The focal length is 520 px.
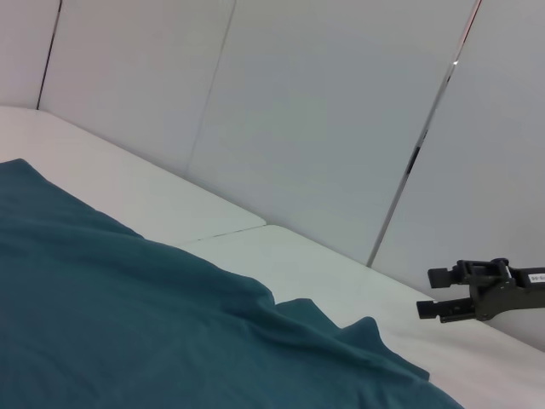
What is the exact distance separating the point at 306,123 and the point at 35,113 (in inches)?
22.33

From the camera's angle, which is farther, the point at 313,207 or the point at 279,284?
the point at 313,207

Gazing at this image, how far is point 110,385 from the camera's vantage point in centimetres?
35.5

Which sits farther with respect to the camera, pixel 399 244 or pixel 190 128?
pixel 190 128

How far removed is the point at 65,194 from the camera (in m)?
0.660

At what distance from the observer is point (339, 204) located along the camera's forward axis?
0.833m

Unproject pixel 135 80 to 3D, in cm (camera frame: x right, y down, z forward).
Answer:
(-24.8, -24.1, 98.6)

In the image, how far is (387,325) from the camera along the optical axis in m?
0.621

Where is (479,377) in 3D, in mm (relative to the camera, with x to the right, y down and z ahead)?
(230, 184, 567)

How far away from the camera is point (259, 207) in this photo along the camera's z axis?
0.897 meters

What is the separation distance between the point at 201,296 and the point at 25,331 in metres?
0.174

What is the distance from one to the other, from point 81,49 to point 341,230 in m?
0.630

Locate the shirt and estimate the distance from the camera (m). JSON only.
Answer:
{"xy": [128, 324], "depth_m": 0.431}

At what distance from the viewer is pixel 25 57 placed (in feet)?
3.359

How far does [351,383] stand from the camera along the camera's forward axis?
0.455m

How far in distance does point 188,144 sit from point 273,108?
0.183 metres

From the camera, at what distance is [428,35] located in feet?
2.464
